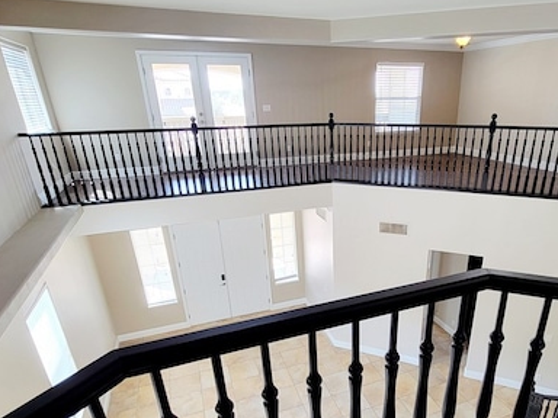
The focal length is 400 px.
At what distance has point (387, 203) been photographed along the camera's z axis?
5.46 metres

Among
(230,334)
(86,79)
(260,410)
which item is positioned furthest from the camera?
(86,79)

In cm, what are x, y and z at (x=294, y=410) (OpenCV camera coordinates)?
(21, 272, 510)

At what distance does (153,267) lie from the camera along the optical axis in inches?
285

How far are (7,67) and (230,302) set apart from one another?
4577mm

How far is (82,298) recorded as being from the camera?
5.64 meters

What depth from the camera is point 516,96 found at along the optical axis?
21.2ft

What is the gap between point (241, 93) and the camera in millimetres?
6943

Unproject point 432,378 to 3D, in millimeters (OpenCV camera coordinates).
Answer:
(2312, 2557, 5465)

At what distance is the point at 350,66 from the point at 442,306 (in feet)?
15.4

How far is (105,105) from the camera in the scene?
648 cm

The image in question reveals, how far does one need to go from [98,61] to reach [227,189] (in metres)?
2.68

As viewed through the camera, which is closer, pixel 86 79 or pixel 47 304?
pixel 47 304

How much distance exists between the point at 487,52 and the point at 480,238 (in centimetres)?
402

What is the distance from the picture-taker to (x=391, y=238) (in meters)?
5.53

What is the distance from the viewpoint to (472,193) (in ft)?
16.0

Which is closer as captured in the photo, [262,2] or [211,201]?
[262,2]

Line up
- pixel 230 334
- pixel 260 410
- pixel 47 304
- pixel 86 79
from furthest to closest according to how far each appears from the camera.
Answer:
pixel 86 79
pixel 260 410
pixel 47 304
pixel 230 334

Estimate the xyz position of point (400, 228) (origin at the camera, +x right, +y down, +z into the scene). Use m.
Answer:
(1.73, 0.29, 5.44)

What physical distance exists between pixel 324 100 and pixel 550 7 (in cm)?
374

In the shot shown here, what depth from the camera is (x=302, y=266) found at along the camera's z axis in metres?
7.86

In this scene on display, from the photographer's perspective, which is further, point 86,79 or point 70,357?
point 86,79

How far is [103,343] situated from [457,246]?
547cm
